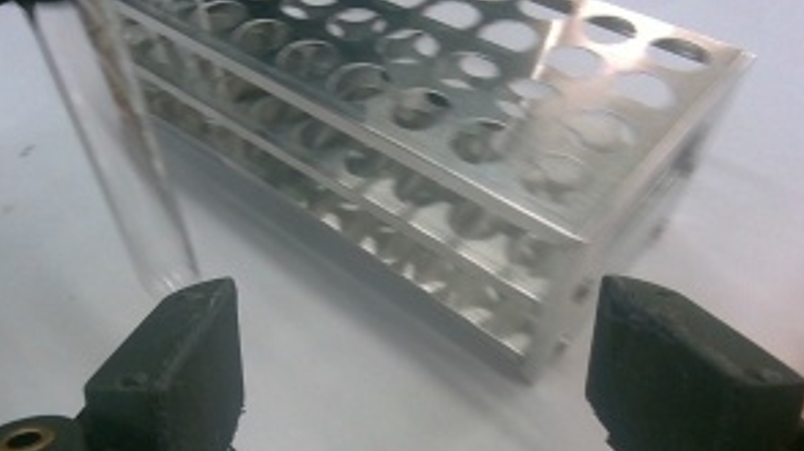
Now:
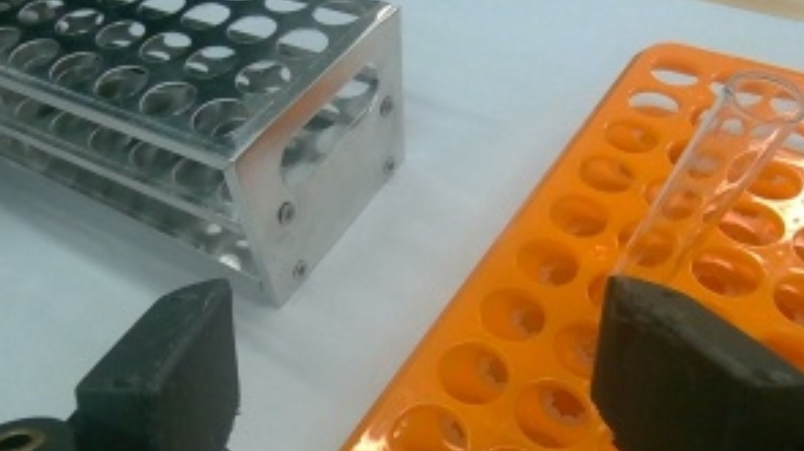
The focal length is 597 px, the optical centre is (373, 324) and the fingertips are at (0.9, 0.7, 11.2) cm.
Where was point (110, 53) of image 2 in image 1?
[399, 69]
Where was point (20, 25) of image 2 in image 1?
[286, 20]
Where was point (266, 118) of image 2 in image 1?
[618, 190]
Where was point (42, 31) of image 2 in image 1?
[312, 30]
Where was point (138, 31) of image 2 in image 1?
[427, 47]
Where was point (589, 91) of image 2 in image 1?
out of view
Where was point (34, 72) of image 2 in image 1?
[309, 80]
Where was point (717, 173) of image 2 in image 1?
out of view
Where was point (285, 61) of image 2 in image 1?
[621, 113]
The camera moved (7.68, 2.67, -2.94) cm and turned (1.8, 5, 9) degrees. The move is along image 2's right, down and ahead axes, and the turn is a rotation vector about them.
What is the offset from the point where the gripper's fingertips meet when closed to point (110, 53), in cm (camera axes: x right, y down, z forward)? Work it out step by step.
Same point in image 1: (399, 69)
Lens distortion: small
Corrected for the turn = (399, 69) rotated by (-1.8, -5, -9) degrees = (309, 93)
Disparity in x = 309 - 110 = 199 px
Pixels from centre = 309 - 373 = -64 px
Depth = (focal length * move right - pixels from centre * move ahead) / disparity = (597 * 7.68 - (-64) * (-2.94)) / 199 = (4584.96 - 188.16) / 199 = 4396.8 / 199 = 22.1 cm
Right of the camera: about -9.8 cm
Down from the camera: about -10.2 cm
Offset = (right, down, depth) - fingertips = (-9.8, -10.2, 22.1) - (0.9, 0.7, 11.2) = (-10.7, -10.9, 10.9) cm
Is that point where the fingertips would close? no
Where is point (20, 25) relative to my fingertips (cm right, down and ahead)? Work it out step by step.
Same point in image 1: (286, 20)
Lens distortion: small
Corrected for the turn = (286, 20) rotated by (-1.8, -5, -9) degrees = (188, 59)
Disparity in x = 188 - 20 = 168 px
Pixels from centre = 188 - 373 = -185 px
Depth = (focal length * move right - pixels from centre * move ahead) / disparity = (597 * 7.68 - (-185) * (-2.94)) / 168 = (4584.96 - 543.9) / 168 = 4041.06 / 168 = 24.1 cm
Right of the camera: about -14.5 cm
Down from the camera: about -12.3 cm
Offset = (right, down, depth) - fingertips = (-14.5, -12.3, 24.1) - (0.9, 0.7, 11.2) = (-15.4, -13.0, 12.9) cm
Is that point where the fingertips would close? no
